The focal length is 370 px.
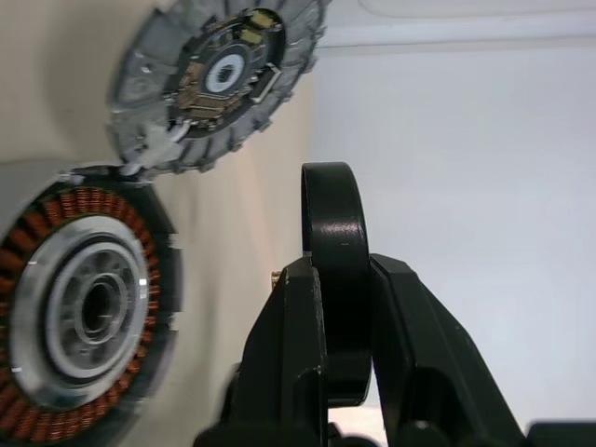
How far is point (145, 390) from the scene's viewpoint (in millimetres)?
141

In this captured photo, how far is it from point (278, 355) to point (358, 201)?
0.171 feet

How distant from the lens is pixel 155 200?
141mm

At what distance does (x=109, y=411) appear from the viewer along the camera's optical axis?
0.412ft

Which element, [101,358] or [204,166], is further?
[204,166]

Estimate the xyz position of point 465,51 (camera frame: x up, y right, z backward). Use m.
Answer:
(0.417, 0.386, -0.863)

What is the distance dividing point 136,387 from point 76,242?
0.07m

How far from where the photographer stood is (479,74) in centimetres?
84.9

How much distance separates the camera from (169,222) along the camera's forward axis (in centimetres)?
15.2

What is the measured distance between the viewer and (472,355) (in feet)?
0.22

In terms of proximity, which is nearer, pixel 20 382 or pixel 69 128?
pixel 20 382

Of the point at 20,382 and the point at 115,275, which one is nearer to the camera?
the point at 20,382

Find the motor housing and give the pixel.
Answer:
(79,312)

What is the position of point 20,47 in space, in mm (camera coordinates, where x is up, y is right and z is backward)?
(54, -85, -108)

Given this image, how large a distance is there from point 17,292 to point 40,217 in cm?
2.0

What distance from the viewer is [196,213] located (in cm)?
24.2

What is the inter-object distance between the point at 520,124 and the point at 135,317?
2.991 feet

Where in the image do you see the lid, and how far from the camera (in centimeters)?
(219,78), 12.9 centimeters

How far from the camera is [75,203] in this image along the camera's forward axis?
0.348 ft
